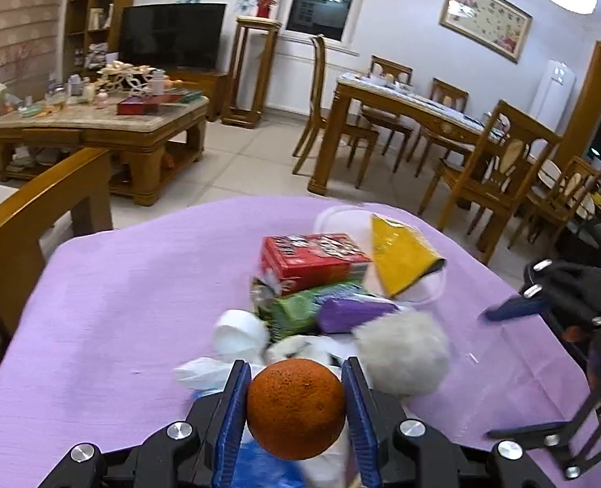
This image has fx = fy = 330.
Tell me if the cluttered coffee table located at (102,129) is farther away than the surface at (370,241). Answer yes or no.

Yes

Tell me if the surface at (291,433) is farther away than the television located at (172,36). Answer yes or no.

No

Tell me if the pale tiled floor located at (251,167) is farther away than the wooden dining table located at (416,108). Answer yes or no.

Yes

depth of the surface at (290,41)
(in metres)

3.093 metres

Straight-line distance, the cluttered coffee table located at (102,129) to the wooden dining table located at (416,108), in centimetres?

172.3 centimetres

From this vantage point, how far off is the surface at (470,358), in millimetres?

268 millimetres

